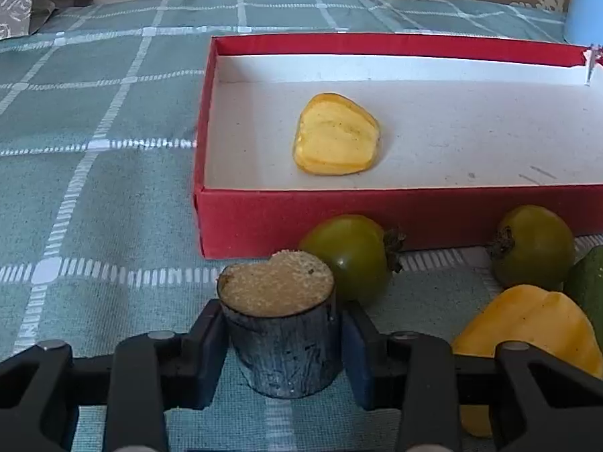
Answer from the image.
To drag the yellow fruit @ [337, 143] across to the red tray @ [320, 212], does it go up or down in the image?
down
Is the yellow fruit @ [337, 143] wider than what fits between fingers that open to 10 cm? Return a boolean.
false
